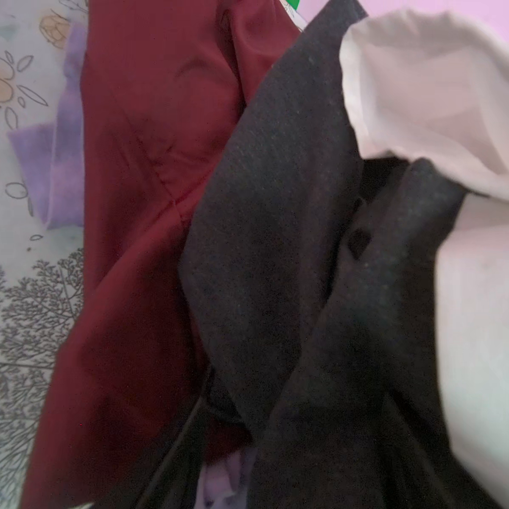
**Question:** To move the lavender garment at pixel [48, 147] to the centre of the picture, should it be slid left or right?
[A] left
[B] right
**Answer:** B

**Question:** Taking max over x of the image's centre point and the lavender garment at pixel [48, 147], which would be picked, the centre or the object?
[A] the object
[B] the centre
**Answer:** B

